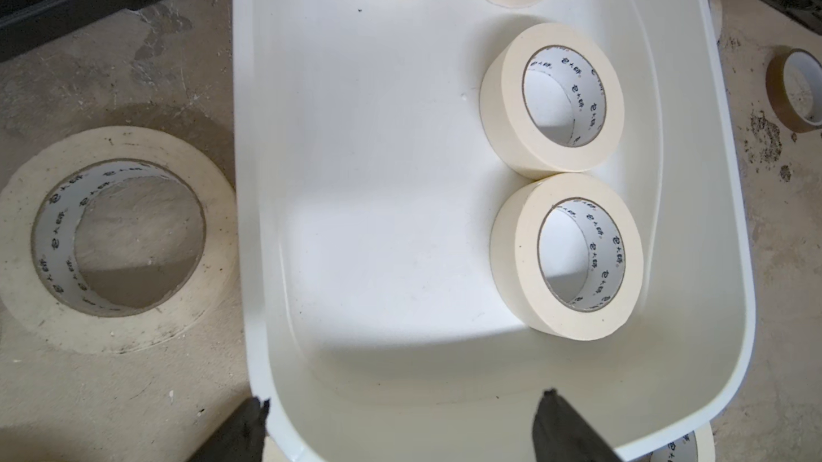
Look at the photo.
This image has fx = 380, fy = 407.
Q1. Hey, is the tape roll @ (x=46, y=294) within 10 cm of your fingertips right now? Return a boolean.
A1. False

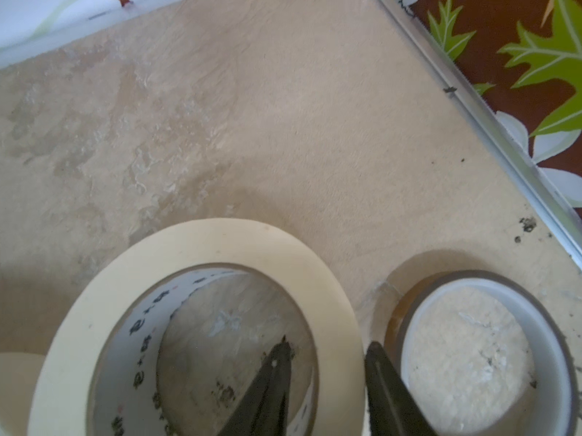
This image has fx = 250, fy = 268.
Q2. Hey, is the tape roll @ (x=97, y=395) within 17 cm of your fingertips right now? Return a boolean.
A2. True

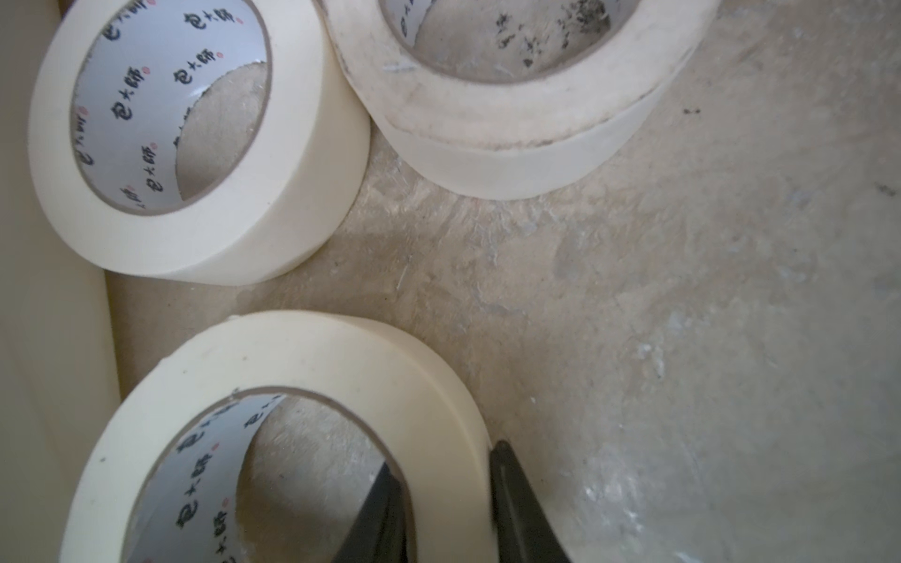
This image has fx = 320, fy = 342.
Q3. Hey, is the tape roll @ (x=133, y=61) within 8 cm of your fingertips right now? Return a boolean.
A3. False

